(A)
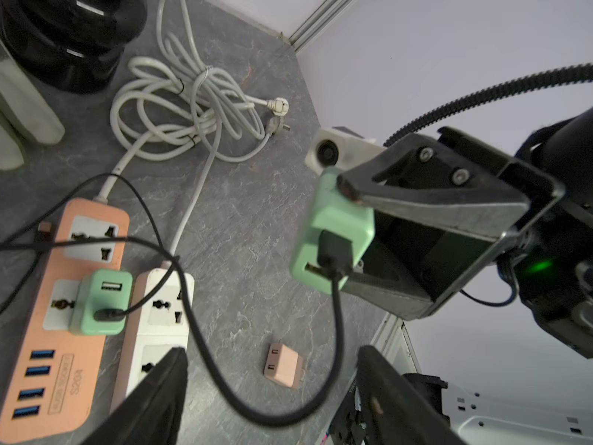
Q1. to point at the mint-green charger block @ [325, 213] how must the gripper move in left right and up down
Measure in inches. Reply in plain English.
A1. 0.9 inches to the right and 1.9 inches up, then it's aligned.

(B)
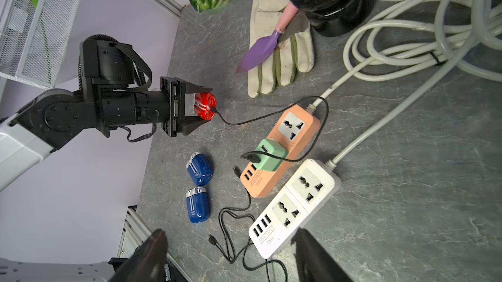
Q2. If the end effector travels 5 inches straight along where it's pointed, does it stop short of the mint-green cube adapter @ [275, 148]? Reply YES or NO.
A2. YES.

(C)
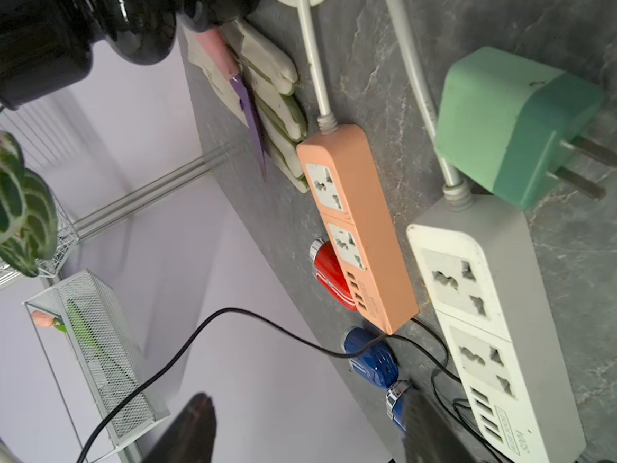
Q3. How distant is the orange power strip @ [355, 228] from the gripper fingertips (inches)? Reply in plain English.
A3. Close to 6.4 inches.

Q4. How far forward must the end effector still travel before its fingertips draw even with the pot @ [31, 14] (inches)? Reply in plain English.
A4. Looks like 5.9 inches.

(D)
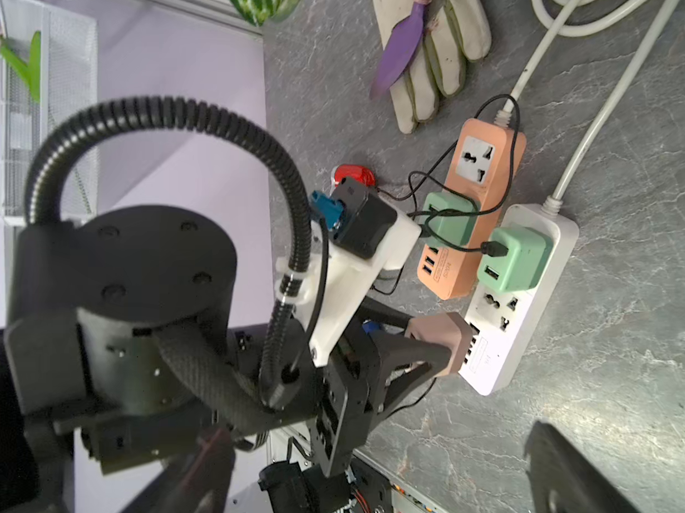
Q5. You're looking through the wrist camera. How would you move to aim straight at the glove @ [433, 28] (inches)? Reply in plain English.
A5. You'd go 2.3 inches to the right and 3.7 inches up.

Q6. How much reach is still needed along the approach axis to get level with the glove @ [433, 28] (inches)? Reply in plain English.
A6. 15.2 inches from the fingertips.

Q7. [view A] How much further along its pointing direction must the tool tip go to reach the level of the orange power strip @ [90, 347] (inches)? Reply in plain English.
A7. That'd be 2.6 inches.

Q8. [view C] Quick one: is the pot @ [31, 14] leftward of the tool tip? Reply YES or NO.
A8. YES.

